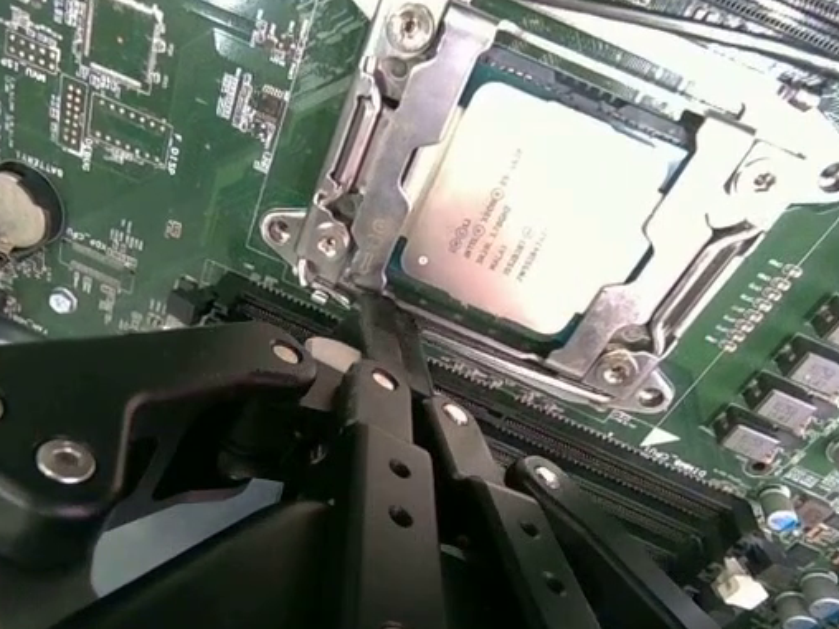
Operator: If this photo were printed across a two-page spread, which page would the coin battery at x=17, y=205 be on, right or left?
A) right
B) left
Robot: B
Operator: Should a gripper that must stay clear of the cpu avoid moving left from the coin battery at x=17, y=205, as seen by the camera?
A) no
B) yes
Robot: A
